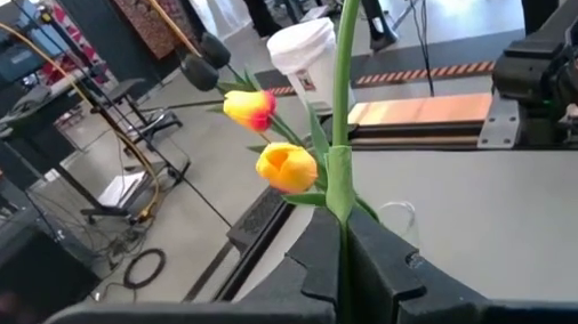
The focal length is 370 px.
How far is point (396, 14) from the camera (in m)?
3.467
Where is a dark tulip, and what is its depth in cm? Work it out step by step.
Pixel: (216, 53)
Edge pixels: (202, 39), (227, 64)
Span in pixels = √((227 - 202)² + (64 - 39)²) = 35 px
True span ≈ 4.0 cm
Depth = focal length · true span / span in pixels = 370 · 4.0 / 35 = 42.3 cm
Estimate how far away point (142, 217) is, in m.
2.552
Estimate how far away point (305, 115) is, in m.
2.763
